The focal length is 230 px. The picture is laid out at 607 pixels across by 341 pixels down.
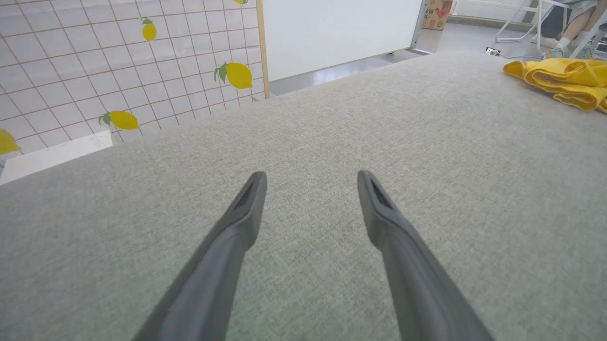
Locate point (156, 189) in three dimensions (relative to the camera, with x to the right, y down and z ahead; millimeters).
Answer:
(-95, 17, 148)

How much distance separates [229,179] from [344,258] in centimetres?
8.9

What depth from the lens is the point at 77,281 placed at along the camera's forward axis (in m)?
0.10

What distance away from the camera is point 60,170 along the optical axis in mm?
167

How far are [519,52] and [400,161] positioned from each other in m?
2.46

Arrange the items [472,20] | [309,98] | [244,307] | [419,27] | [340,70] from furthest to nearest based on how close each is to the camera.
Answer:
1. [472,20]
2. [419,27]
3. [340,70]
4. [309,98]
5. [244,307]

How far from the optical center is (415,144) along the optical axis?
0.615 ft

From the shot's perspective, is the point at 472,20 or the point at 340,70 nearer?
the point at 340,70

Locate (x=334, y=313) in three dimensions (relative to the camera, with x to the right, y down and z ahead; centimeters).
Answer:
(1.3, 6.3, 9.4)

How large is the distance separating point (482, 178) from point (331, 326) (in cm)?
14.4

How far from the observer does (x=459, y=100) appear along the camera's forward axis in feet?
0.84

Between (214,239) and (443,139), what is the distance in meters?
0.20

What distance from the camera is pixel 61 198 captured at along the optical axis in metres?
0.14

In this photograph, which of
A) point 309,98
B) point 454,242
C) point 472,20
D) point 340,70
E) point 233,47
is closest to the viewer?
point 454,242

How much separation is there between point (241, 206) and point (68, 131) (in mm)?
707

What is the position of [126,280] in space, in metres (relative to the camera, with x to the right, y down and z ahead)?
(-0.081, 0.054, 0.103)

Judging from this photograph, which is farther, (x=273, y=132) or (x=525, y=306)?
(x=273, y=132)

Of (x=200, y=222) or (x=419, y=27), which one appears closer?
(x=200, y=222)

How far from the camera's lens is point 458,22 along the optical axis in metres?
2.64

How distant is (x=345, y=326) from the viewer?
0.09 meters

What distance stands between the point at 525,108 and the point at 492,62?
21.2cm

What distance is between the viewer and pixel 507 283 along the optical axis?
10.4cm

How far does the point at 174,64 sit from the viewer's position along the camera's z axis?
1.949 feet
